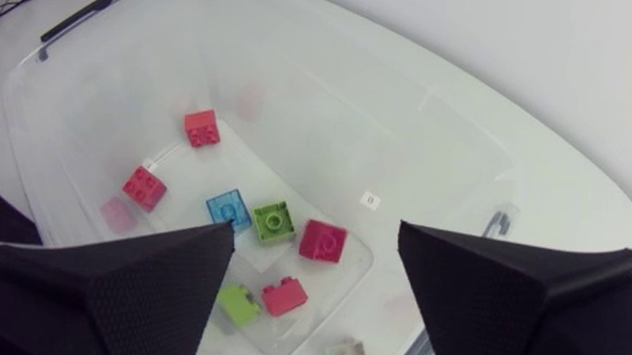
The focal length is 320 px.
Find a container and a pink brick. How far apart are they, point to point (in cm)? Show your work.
Container: pixel (347, 93), depth ≈ 19.4 cm
Pink brick: pixel (322, 241), depth ≈ 26.0 cm
Gap across the image ≈ 11.3 cm
Depth gap = 26.0 − 19.4 = 6.6 cm
Distance = √(gap across the image² + depth gap²) = √(11.3² + 6.6²) = 13.1 cm
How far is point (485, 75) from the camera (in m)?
0.436
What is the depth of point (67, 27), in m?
0.157
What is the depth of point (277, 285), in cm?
26.0
